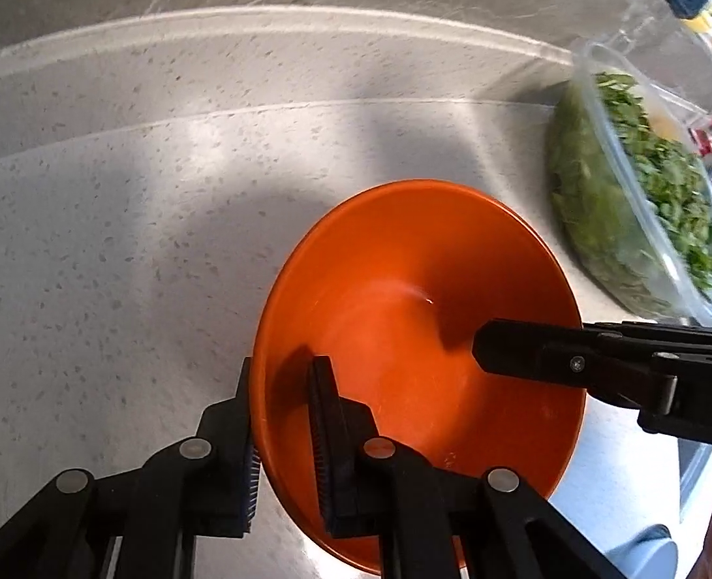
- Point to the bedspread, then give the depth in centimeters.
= Not in the image.
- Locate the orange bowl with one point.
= (403, 307)
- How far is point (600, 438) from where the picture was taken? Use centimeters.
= 25.1
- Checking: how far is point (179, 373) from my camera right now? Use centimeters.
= 16.7
